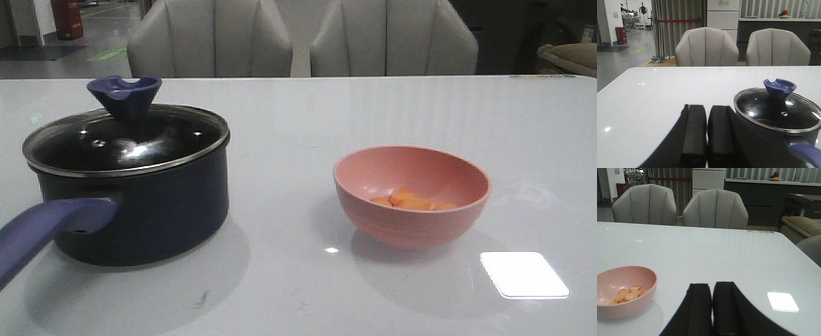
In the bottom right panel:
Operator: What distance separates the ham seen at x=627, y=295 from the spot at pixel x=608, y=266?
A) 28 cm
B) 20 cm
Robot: B
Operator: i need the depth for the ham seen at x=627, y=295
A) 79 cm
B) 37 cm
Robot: B
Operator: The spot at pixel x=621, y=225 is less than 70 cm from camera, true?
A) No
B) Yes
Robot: A
